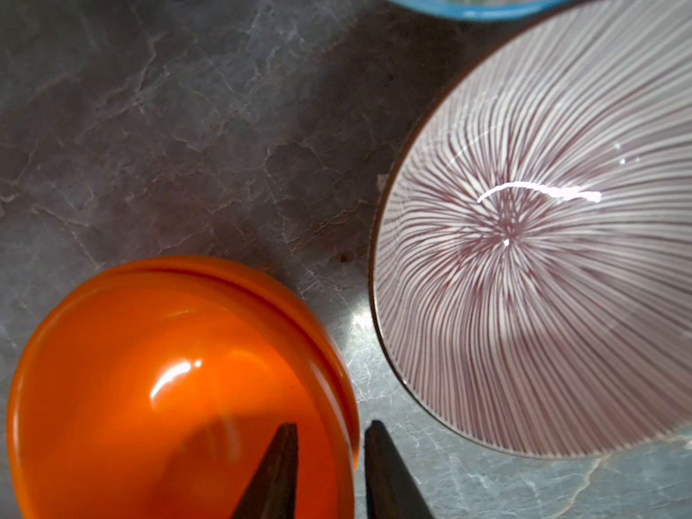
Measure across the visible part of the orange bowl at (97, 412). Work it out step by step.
Real span ≈ 10.4 cm
Opposite edges: (10, 396), (354, 396)
Apparent span = 354 - 10 = 344 px
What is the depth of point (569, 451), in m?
0.090
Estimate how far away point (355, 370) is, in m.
0.153
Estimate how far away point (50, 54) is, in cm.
12.5
